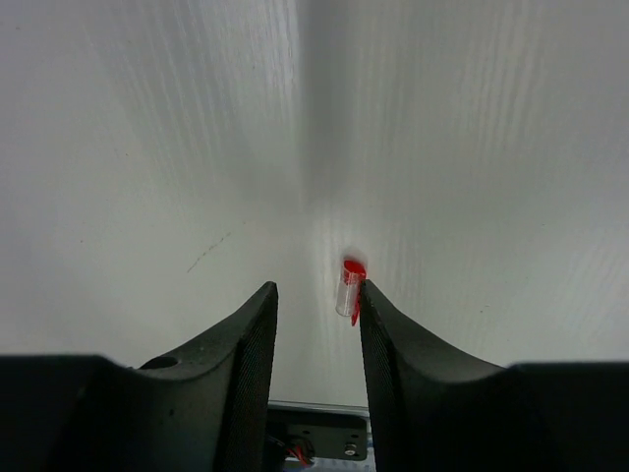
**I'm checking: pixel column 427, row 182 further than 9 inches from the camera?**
No.

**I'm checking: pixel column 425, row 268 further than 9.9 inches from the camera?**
No.

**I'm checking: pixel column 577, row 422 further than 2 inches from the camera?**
No.

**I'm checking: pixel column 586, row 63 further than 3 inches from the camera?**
Yes.

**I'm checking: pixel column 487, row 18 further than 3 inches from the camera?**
Yes.

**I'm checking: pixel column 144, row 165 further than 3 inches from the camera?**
Yes.

